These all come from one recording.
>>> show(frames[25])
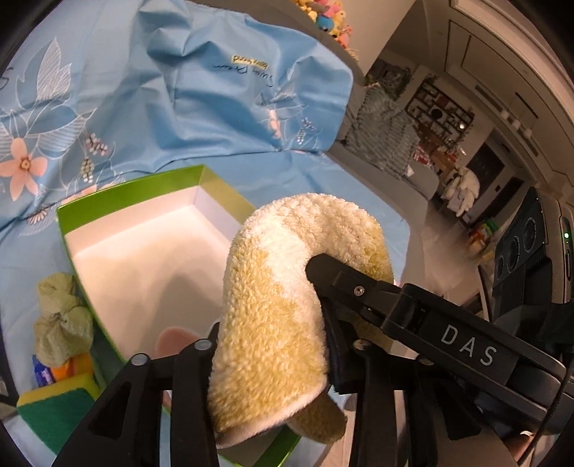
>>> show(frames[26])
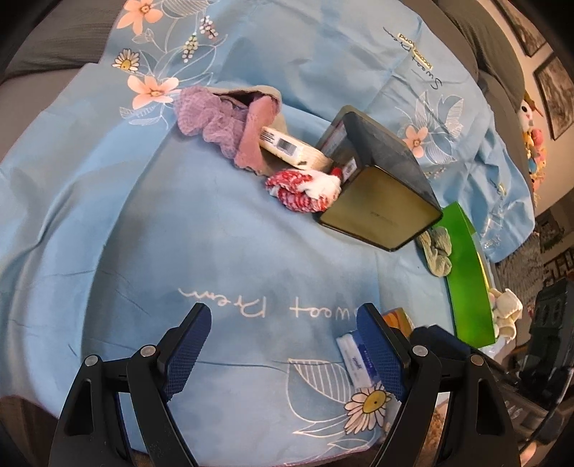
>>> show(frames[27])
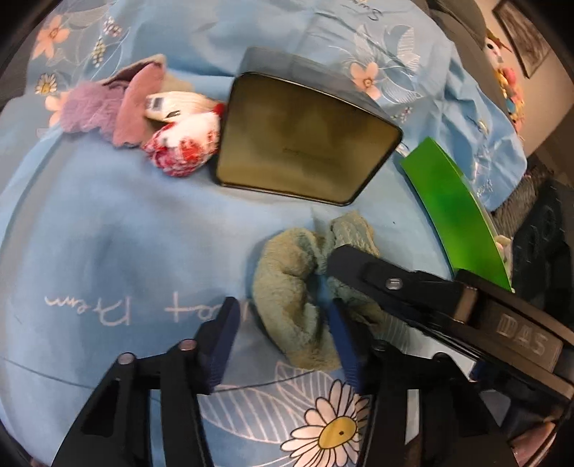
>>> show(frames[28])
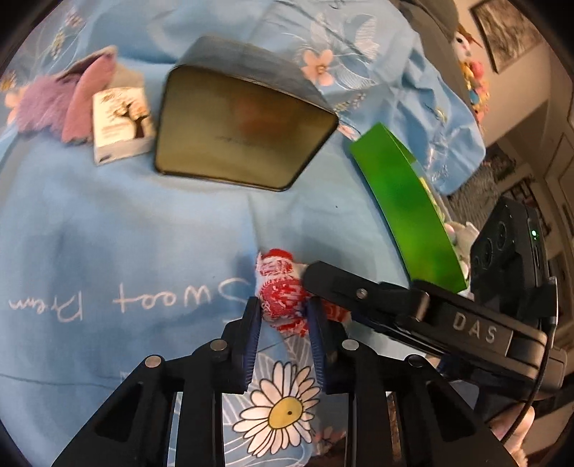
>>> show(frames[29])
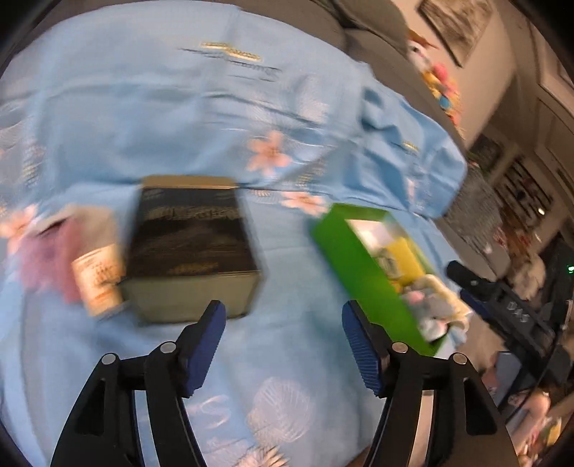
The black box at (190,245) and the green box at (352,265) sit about 0.224 metres from each other.
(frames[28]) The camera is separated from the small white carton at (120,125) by 0.116 metres.
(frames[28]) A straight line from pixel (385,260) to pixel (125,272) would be 0.261 metres long.
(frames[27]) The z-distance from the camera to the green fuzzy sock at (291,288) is 0.115 metres.
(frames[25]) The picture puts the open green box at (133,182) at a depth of 0.188 metres.
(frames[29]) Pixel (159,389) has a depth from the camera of 0.049 metres.
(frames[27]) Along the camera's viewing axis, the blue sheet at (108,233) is 0.108 metres out.
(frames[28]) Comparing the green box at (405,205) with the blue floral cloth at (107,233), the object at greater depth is the green box.
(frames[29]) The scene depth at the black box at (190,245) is 0.172 metres.
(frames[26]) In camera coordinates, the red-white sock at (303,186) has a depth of 0.179 metres.
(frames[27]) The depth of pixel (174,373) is 0.059 metres.
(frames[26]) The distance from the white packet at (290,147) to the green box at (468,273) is 0.341 metres.
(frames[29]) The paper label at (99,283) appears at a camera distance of 0.167 metres.
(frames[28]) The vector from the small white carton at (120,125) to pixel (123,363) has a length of 0.164 metres.
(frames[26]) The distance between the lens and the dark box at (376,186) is 0.182 metres.
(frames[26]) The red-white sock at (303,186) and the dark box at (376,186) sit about 0.068 metres from each other.
